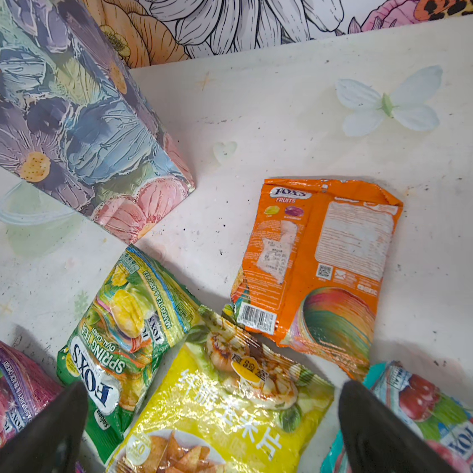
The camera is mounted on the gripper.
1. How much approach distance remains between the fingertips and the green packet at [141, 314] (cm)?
About 15.6 centimetres, forward only.
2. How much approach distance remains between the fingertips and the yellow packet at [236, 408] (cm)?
About 7.9 centimetres, forward only.
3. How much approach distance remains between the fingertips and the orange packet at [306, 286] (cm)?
About 13.1 centimetres, forward only.
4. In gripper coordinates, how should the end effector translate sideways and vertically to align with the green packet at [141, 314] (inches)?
The in-plane displacement from the gripper axis to the green packet at [141, 314] amounts to 2.9 inches left and 4.2 inches down.
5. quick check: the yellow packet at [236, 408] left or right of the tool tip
Pretty sure it's right.
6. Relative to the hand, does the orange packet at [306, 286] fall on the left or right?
Looks like right.
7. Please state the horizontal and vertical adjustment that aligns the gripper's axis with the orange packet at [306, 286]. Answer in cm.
It's 7.6 centimetres right and 5.6 centimetres down in the gripper's frame.
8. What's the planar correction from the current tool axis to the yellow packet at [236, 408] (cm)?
The in-plane displacement from the gripper axis to the yellow packet at [236, 408] amounts to 1.6 centimetres right and 12.8 centimetres down.
